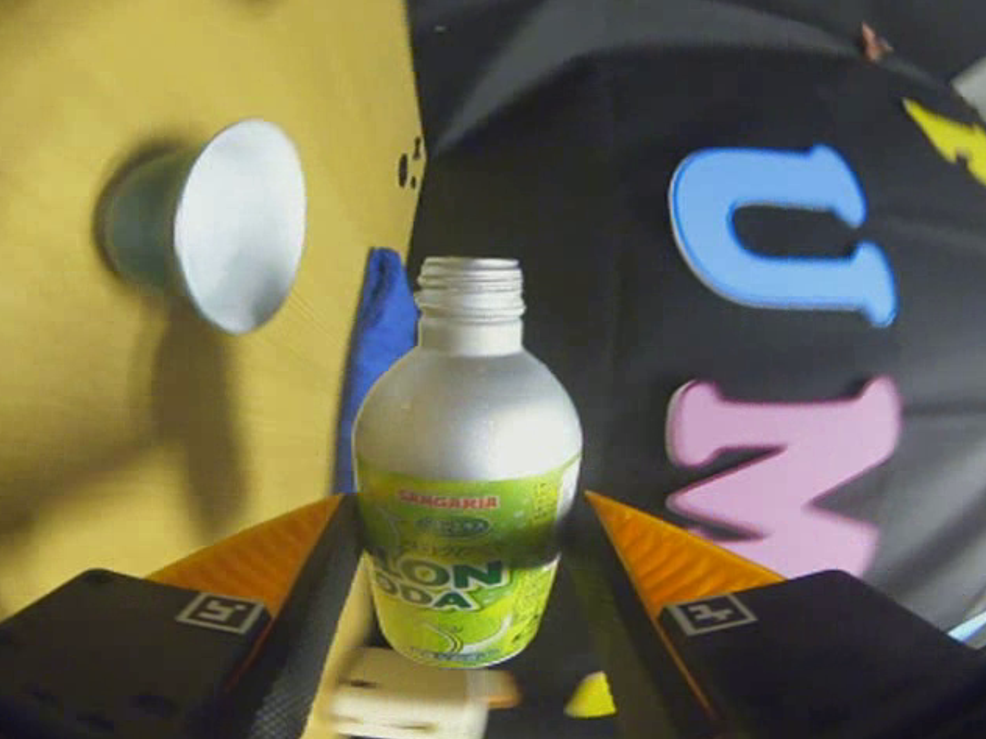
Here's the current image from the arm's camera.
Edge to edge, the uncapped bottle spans 5.6cm.
